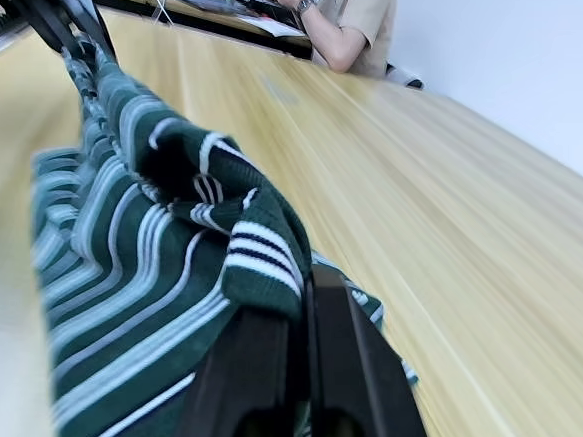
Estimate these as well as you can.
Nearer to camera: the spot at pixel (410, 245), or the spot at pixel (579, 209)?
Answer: The spot at pixel (410, 245).
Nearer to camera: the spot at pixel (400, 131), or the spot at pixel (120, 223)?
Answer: The spot at pixel (120, 223).
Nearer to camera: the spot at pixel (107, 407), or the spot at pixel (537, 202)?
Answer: The spot at pixel (107, 407).
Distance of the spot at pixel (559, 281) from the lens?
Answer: 11.7 inches.
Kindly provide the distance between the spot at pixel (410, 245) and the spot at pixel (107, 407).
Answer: 10.3 inches.
